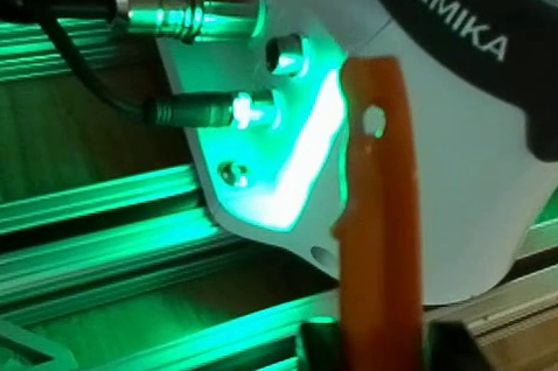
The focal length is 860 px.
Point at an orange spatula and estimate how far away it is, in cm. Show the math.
Position in the image: (381, 214)
Edge pixels: (340, 277), (420, 275)
Apparent span = √((420 - 340)² + (277 - 275)²) = 80 px
Real span ≈ 1.5 cm
Depth = focal length × real span / apparent span = 860 × 1.5 / 80 = 16.1 cm
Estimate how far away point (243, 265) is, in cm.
39.3
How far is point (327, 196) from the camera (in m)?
0.332
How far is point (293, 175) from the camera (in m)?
0.337
